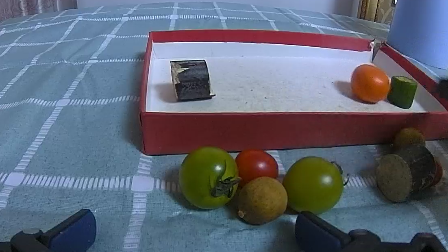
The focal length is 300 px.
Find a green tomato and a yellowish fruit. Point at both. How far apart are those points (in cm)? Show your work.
Green tomato: at (209, 178), depth ≈ 15.4 cm
Yellowish fruit: at (262, 200), depth ≈ 14.9 cm
Difference across the image ≈ 2.8 cm
Depth difference = 15.4 - 14.9 = 0.5 cm
Distance = √(difference across the image² + depth difference²) = √(2.8² + 0.5²) = 2.8 cm
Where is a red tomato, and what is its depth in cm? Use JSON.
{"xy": [255, 163], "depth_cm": 17.0}
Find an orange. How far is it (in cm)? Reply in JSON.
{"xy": [370, 82], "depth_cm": 26.6}
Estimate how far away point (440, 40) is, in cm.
40.8
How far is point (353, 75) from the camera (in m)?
0.281
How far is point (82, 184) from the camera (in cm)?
17.9
